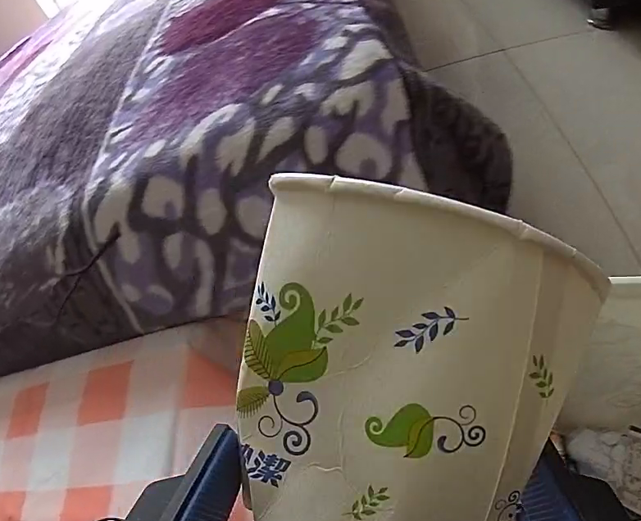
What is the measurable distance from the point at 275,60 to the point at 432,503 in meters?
0.403

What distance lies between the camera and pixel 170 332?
41.7 centimetres

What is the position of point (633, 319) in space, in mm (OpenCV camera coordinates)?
(206, 36, 287)

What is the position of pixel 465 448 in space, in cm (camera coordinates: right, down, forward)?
(2.5, 3.3, 8.1)

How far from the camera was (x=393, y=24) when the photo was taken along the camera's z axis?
19.52 inches

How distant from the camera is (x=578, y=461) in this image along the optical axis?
0.408m

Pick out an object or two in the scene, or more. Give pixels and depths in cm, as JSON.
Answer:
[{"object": "crumpled paper cup", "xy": [397, 395], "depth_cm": 8.3}]

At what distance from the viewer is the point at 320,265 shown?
8.7 centimetres

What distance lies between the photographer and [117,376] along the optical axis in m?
0.397

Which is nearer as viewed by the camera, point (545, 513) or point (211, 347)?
point (545, 513)

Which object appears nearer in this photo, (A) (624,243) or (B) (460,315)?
(B) (460,315)

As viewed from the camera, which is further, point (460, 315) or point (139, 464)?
point (139, 464)

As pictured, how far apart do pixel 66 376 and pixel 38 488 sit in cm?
11.0

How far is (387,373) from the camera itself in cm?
8.3

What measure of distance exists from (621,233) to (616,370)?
308 mm

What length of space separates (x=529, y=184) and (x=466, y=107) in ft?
1.173

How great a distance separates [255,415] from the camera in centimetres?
9.5

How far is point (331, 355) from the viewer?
86 millimetres
